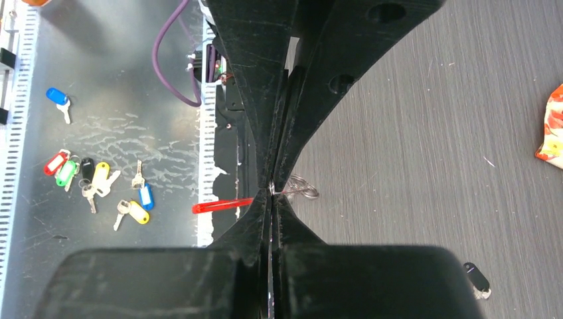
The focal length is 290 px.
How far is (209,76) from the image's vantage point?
1.749 ft

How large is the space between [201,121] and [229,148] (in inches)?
2.86

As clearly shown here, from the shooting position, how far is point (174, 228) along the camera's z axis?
49.0 centimetres

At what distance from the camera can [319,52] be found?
8.1 cm

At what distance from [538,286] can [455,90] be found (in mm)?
344

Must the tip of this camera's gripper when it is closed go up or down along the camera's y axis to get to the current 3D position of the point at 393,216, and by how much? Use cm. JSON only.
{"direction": "down", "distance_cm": 7.1}

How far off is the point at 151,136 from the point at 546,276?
69.8 cm

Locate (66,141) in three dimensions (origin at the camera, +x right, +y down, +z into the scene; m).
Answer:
(-0.392, -0.039, 0.525)

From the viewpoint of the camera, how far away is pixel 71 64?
0.553 meters

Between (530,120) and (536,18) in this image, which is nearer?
(530,120)

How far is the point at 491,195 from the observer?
478mm

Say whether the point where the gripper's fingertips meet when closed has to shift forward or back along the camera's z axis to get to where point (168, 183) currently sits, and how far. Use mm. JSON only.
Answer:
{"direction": "forward", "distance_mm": 354}

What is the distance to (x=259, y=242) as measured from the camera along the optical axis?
0.082m

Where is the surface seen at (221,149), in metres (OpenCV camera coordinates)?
(-0.100, -0.025, 0.509)

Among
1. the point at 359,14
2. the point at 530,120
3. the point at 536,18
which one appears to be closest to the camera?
the point at 359,14

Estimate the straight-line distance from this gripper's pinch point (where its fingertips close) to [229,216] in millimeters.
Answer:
356

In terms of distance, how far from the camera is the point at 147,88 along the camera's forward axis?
537mm

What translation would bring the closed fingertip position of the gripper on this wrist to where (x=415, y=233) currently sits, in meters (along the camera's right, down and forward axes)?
(0.230, 0.099, 0.324)

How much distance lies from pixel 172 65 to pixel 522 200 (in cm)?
66.0

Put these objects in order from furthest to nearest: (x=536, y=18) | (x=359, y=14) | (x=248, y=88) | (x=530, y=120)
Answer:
(x=536, y=18)
(x=530, y=120)
(x=248, y=88)
(x=359, y=14)

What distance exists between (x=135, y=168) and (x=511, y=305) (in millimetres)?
662

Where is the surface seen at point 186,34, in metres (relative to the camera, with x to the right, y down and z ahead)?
(-0.178, -0.250, 0.553)

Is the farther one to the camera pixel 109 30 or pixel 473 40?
pixel 109 30

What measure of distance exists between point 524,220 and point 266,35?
1.909 ft

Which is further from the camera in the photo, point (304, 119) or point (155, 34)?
point (155, 34)

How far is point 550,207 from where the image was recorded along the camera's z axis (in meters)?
0.470

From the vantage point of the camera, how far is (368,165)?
0.496 meters
